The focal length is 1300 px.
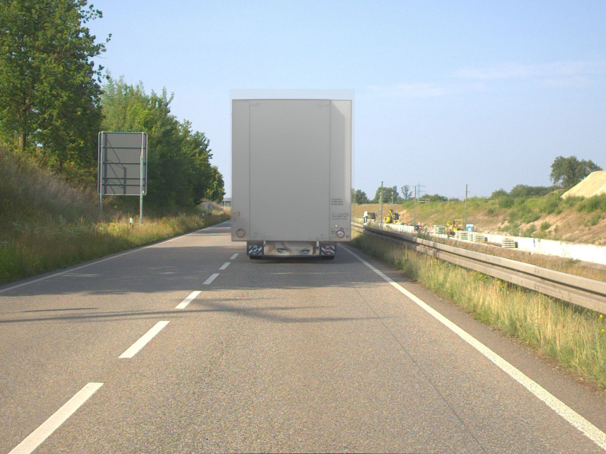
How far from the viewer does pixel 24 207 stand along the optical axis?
47.6 metres

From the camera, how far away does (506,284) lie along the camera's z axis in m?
19.5

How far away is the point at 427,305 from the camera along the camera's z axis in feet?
64.3

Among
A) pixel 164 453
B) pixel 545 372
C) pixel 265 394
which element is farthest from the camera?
pixel 545 372

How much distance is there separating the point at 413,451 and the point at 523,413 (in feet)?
5.45

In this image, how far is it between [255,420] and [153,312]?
31.3 feet

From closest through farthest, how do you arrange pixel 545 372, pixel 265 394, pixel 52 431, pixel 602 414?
pixel 52 431 < pixel 602 414 < pixel 265 394 < pixel 545 372

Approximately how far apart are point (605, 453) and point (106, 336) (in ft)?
27.2

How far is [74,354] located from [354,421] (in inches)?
197

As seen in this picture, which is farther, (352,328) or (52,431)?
(352,328)

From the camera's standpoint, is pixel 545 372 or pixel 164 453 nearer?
pixel 164 453

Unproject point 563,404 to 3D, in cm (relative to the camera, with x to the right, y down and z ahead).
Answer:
(199, 135, 993)

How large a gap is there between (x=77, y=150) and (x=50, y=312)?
174 feet

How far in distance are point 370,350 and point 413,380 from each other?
217cm

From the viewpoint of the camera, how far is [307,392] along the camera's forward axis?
1064cm

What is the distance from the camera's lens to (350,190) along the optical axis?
33.0 meters

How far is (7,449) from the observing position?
8204 millimetres

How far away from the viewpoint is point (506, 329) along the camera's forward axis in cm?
1583

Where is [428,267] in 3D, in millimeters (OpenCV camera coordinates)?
(2559, 819, 26410)

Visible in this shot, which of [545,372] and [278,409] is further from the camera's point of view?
[545,372]

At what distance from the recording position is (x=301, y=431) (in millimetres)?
8810

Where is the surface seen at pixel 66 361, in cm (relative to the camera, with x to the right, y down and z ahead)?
(-234, 132, 1287)

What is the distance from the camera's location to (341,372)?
1198cm
